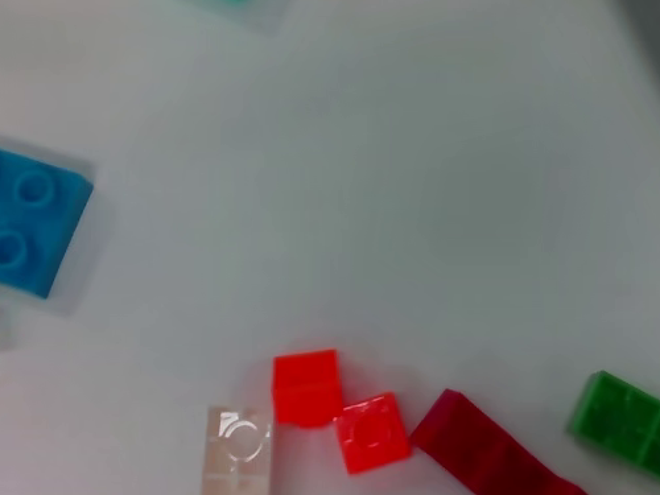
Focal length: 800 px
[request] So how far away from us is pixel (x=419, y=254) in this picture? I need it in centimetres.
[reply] 20.4 centimetres.
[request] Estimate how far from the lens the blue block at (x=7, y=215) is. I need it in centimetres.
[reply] 20.0 centimetres.
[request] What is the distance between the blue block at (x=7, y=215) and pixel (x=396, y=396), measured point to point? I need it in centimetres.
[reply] 10.4 centimetres.
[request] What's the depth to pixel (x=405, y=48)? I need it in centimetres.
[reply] 21.7 centimetres.
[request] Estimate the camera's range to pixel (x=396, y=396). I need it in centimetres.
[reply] 19.5 centimetres.
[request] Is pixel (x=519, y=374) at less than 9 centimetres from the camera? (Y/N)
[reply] N.
